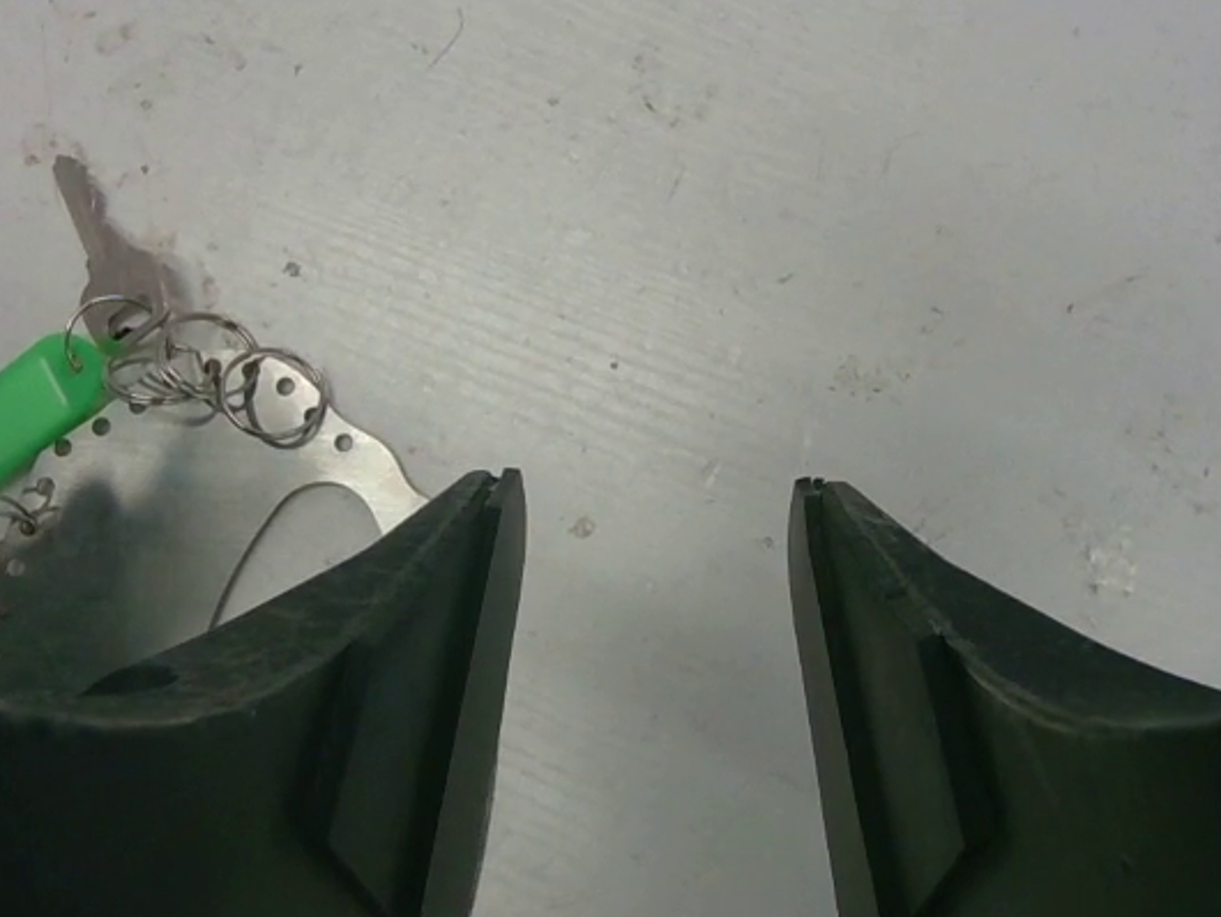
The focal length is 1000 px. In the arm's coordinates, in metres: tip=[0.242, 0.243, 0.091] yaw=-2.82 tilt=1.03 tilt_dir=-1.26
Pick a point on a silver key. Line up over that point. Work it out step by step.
Silver key: at (132, 275)
Spot straight below the gripper: (650, 506)
Error right in the image: about -0.126 m
Error up in the image: about 0.056 m
Image right, in the arm's axes = (cos(yaw), sin(yaw)) = (cos(-2.82), sin(-2.82)) = (-0.949, -0.316)
Image up, in the arm's axes = (-sin(yaw), cos(yaw)) = (0.316, -0.949)
Move = error right * image right + error up * image up = -0.126 * (-0.949, -0.316) + 0.056 * (0.316, -0.949) = (0.137, -0.013) m
Goal = tip + move = (0.242, 0.243) + (0.137, -0.013) = (0.379, 0.230) m
Distance to move = sqrt(0.137^2 + (-0.013)^2) = 0.138 m
Already lined up (within 0.02 m)? 0.138 >= 0.02, so no
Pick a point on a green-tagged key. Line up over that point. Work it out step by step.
Green-tagged key: at (38, 397)
Spot straight below the gripper: (650, 506)
Error right in the image: about -0.143 m
Error up in the image: about 0.024 m
Image right, in the arm's axes = (cos(yaw), sin(yaw)) = (cos(-2.82), sin(-2.82)) = (-0.949, -0.316)
Image up, in the arm's axes = (-sin(yaw), cos(yaw)) = (0.316, -0.949)
Move = error right * image right + error up * image up = -0.143 * (-0.949, -0.316) + 0.024 * (0.316, -0.949) = (0.143, 0.022) m
Goal = tip + move = (0.242, 0.243) + (0.143, 0.022) = (0.385, 0.265) m
Distance to move = sqrt(0.143^2 + 0.022^2) = 0.145 m
Already lined up (within 0.02 m)? 0.145 >= 0.02, so no
